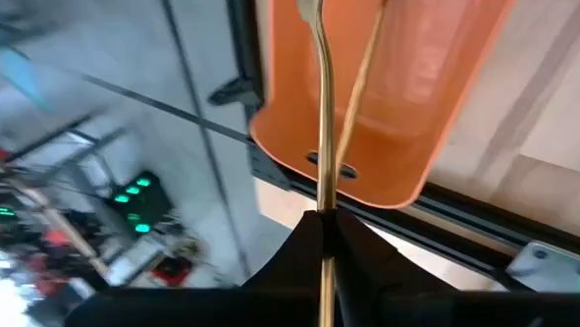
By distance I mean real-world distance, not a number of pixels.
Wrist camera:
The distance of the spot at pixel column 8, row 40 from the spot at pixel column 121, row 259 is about 2.26 m.
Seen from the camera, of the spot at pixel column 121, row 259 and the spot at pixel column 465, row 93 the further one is the spot at pixel column 121, row 259.
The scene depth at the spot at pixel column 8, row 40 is 2.55 m.
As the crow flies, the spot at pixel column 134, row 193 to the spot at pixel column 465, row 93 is 3.25 m.
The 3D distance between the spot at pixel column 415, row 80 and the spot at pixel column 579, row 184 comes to 0.14 m.
